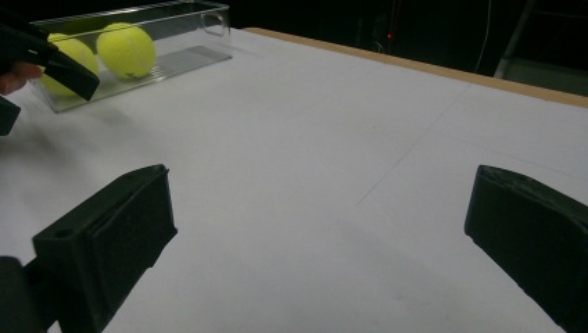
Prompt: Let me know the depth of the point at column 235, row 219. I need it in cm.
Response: 20.0

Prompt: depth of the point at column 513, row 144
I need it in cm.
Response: 27.0

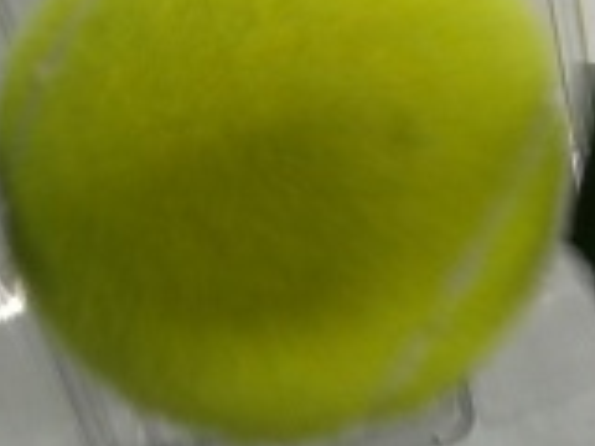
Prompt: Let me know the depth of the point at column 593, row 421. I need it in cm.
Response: 22.1

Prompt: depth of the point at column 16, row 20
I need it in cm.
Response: 15.7

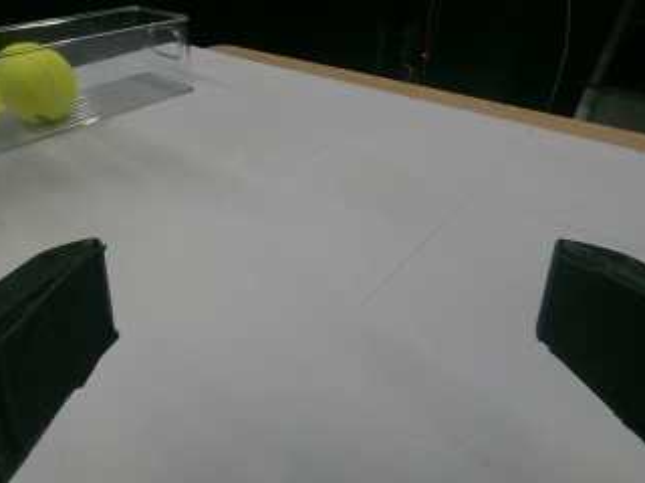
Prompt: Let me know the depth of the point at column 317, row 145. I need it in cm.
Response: 36.0

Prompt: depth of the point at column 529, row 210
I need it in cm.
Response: 29.2

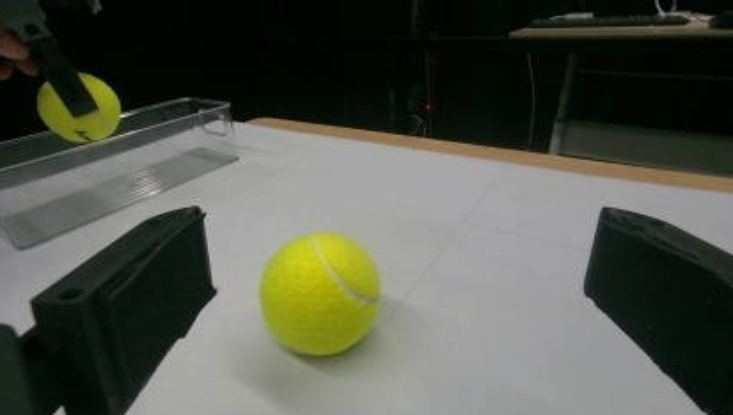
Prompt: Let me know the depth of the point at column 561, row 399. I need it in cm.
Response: 18.7

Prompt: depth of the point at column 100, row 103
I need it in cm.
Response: 36.5

